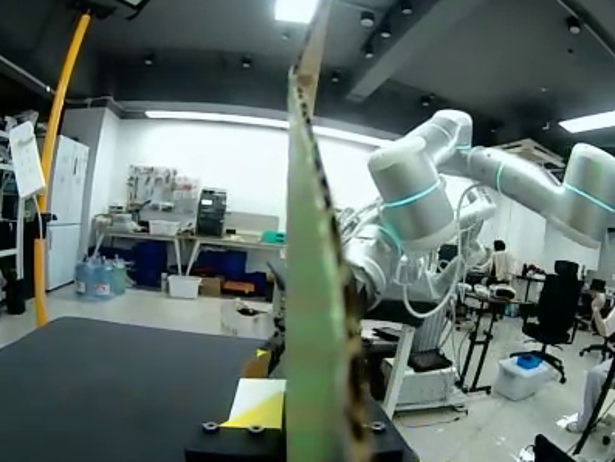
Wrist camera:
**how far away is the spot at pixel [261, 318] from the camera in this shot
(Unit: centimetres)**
About 226 cm from the camera.

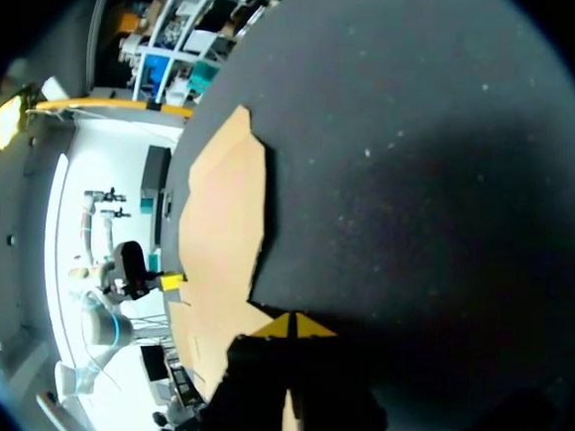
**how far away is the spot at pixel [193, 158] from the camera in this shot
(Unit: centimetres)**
About 35 cm from the camera.

